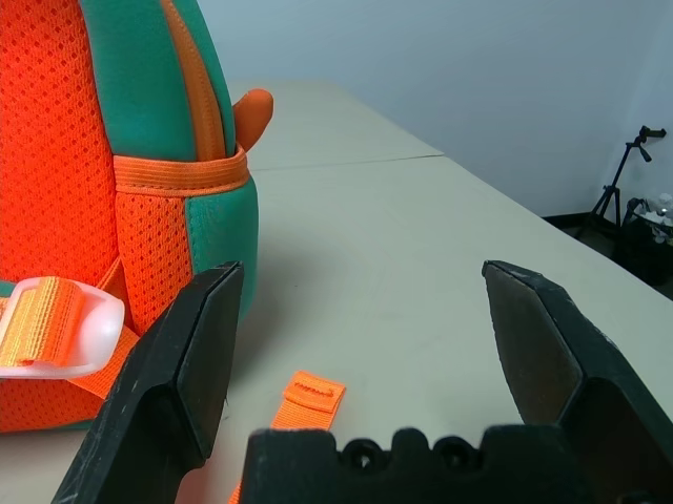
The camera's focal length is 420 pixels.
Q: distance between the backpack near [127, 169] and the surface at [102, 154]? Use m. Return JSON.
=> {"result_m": 0.009}
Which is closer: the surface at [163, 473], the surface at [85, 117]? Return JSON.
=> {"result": "surface at [163, 473]"}
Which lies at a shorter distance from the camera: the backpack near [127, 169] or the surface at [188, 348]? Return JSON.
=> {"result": "surface at [188, 348]"}
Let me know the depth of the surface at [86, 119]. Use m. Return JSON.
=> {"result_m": 0.131}
